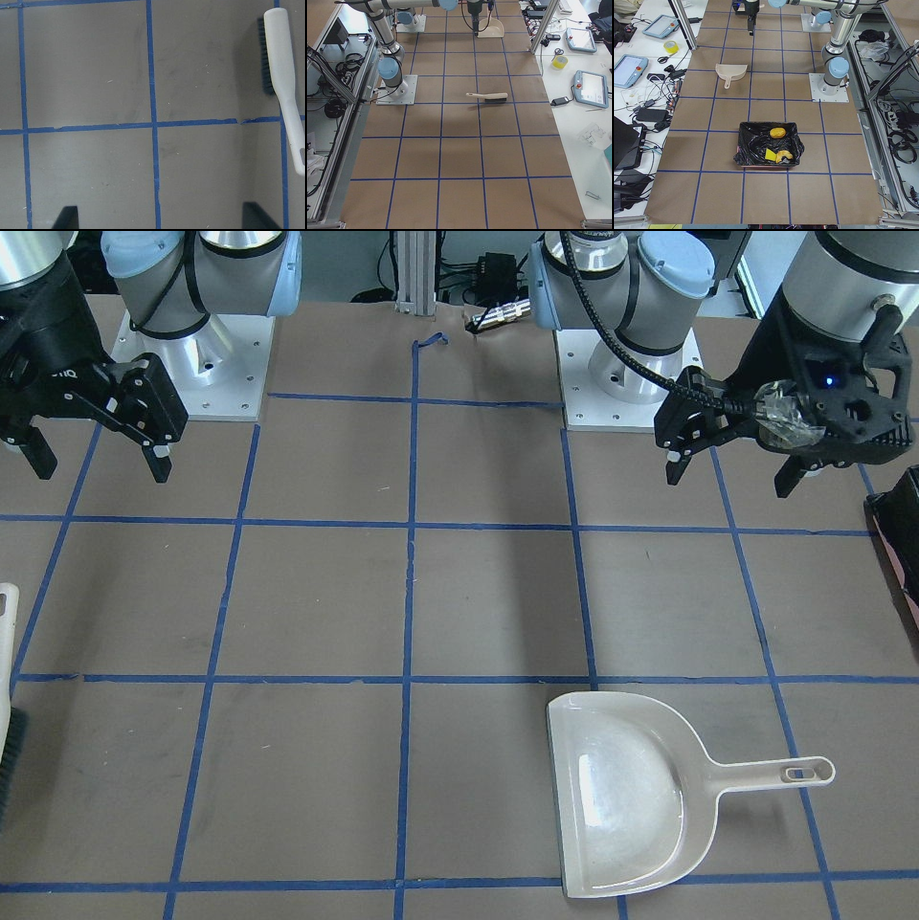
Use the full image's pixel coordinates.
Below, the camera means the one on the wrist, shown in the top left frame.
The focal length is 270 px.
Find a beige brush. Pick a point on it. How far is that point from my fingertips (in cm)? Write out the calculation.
Where the fingertips would meet: at (158, 210), depth ≈ 16.0 cm
Beige brush: at (286, 83), depth ≈ 44.7 cm
Forward = object depth − fingertip depth = 44.7 − 16.0 = 28.7 cm
Right of the fingertips ≈ 23.4 cm
Down from the fingertips ≈ -10.7 cm
Distance = √(forward² + right² + down²) = √(28.7² + 23.4² + (-10.7)²) = 38.5 cm
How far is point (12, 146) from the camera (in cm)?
50.9
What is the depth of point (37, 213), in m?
0.511
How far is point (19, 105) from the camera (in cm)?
50.7
